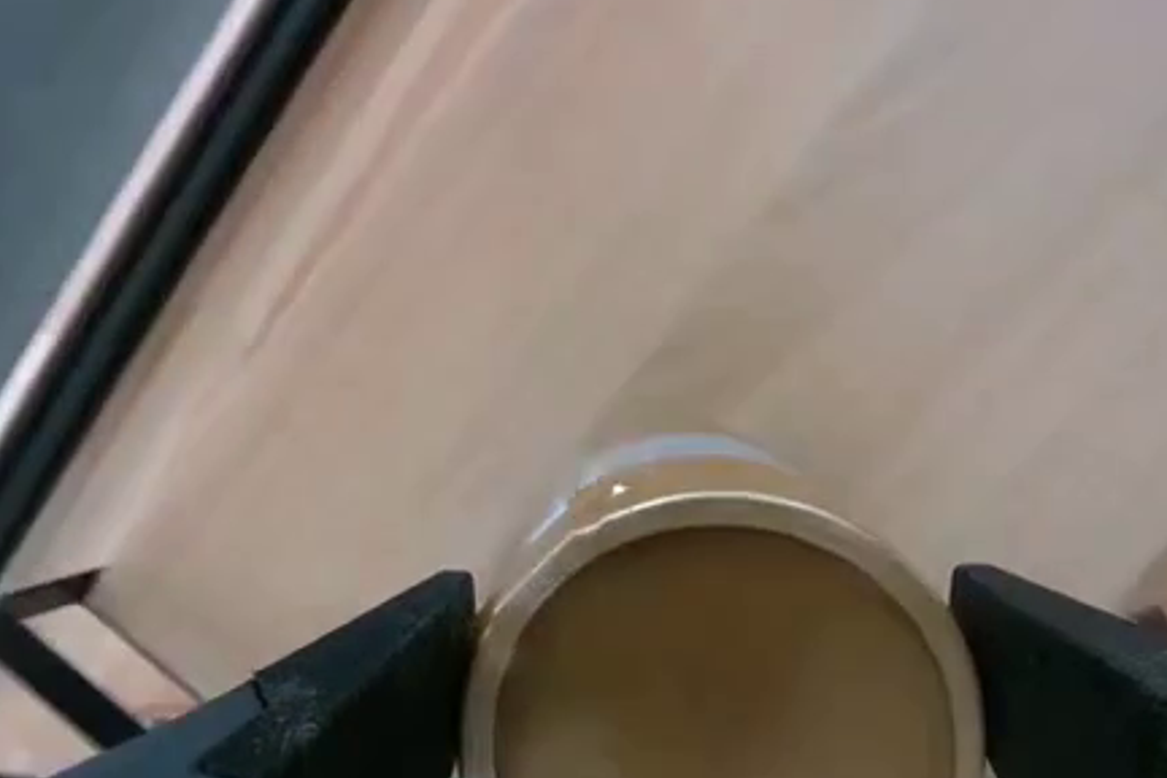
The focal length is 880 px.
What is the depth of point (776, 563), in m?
0.09
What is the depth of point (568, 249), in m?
0.20
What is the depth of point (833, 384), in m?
0.20
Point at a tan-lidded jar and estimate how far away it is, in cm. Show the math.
Position in the image: (719, 714)
Opposite edges: (468, 682), (976, 682)
Size in the image = 976 - 468 = 508 px
Physical size ~ 5.4 cm
Depth = focal length * physical size / size in the image = 880 * 5.4 / 508 = 9.4 cm
